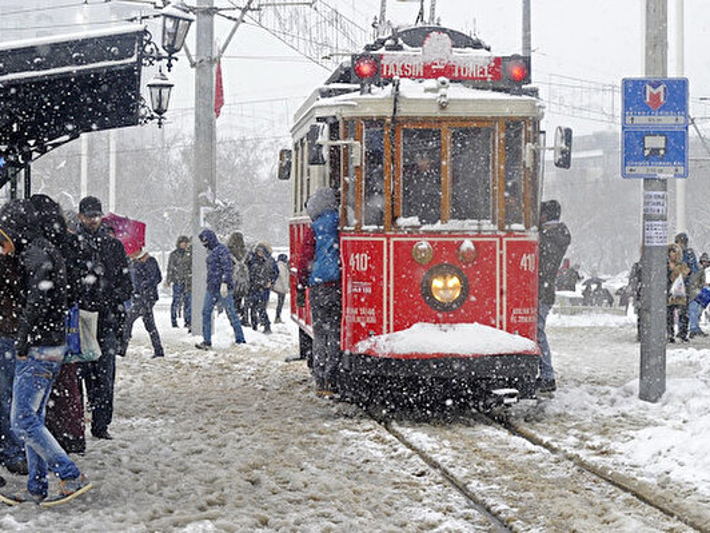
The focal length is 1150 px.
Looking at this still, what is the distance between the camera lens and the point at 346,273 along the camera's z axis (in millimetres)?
10758

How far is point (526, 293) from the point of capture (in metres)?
10.8

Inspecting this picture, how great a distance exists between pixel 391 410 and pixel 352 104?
9.86 feet

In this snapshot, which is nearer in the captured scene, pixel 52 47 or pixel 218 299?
pixel 52 47

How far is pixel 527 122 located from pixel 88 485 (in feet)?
18.3

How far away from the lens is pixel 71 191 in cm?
6395

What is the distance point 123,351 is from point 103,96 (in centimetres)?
301

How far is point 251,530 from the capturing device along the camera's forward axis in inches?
253

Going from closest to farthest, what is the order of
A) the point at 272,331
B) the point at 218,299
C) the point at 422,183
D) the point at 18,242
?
the point at 18,242 < the point at 422,183 < the point at 218,299 < the point at 272,331

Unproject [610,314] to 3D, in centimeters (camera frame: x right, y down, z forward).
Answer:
(643, 121, 2890)

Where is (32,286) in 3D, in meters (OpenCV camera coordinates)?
(-1.93, 0.12, 6.86)

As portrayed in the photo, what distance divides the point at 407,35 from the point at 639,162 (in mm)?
3103

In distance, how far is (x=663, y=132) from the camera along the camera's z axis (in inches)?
442

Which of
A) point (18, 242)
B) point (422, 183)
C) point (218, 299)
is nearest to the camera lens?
point (18, 242)

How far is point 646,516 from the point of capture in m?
6.88

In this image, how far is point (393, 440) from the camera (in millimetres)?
9517

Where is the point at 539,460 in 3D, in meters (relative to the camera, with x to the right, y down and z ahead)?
(1.39, 1.45, 8.62)

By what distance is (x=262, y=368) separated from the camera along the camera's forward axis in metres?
15.5

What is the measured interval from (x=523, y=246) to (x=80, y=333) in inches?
167

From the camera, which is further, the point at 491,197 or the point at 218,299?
the point at 218,299

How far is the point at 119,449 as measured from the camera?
9.02 meters

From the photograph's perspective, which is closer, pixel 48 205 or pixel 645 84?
pixel 48 205

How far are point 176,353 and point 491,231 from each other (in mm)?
7934
